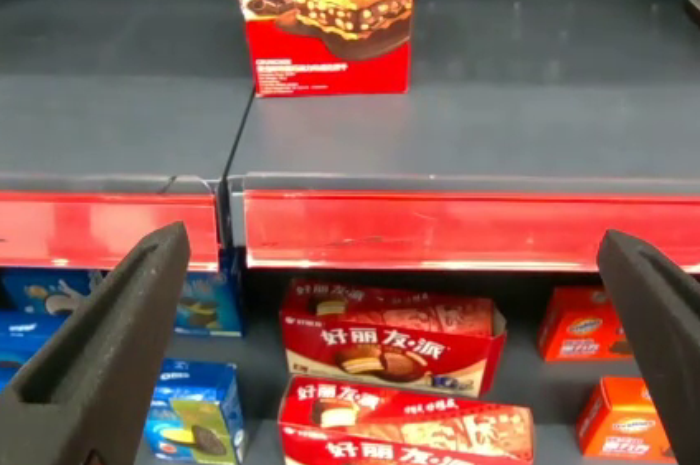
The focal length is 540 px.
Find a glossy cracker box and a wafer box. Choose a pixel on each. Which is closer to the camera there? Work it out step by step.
Glossy cracker box: at (418, 340), depth ~ 58.4 cm
Wafer box: at (385, 441), depth ~ 49.1 cm
Depths: 49.1 < 58.4
Closer: wafer box
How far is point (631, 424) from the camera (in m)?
0.537
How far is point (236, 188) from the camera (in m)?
0.278
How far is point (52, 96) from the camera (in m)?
0.344
